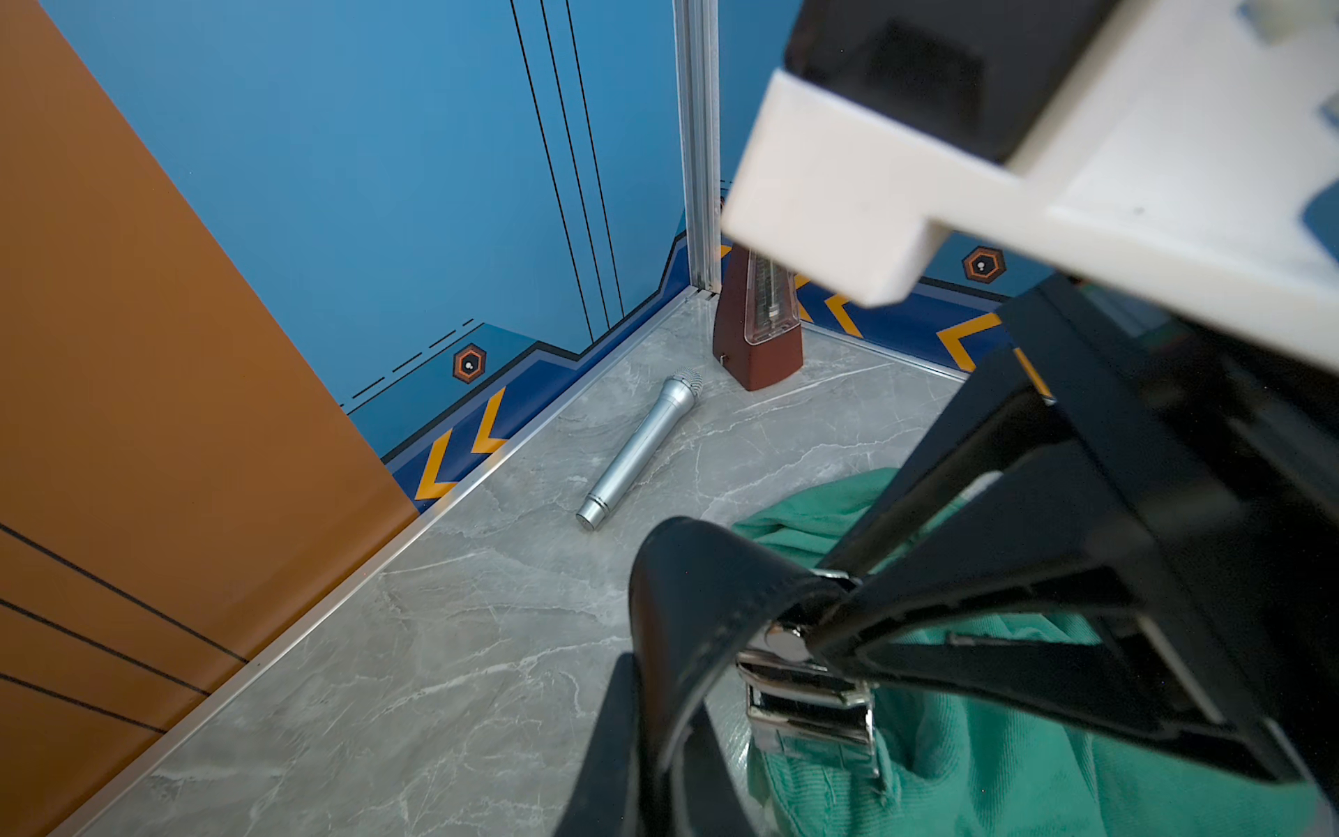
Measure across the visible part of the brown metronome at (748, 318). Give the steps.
Physical span ≈ 10.8 cm
Opposite edges: (715, 318), (798, 318)
Span in the image = 798 − 715 = 83 px
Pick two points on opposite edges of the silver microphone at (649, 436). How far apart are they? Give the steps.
Physical span ≈ 22.9 cm
Opposite edges: (587, 528), (695, 371)
Span in the image = √((695 − 587)² + (528 − 371)²) = 191 px
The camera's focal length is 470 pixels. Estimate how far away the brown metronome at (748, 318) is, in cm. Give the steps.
Distance from the camera = focal length × physical span ÷ span in the image = 470 × 10.8 ÷ 83 = 61.2 cm
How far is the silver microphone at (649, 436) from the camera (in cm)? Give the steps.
Distance from the camera = focal length × physical span ÷ span in the image = 470 × 22.9 ÷ 191 = 56.4 cm
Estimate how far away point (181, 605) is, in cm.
41.4
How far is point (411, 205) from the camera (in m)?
0.451
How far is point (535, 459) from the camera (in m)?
0.595
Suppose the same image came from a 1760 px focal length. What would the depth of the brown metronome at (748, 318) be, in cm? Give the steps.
Distance from the camera = focal length × physical span ÷ span in the image = 1760 × 10.8 ÷ 83 = 229.0 cm
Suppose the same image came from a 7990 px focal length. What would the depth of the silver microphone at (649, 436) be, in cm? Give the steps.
Distance from the camera = focal length × physical span ÷ span in the image = 7990 × 22.9 ÷ 191 = 958.0 cm
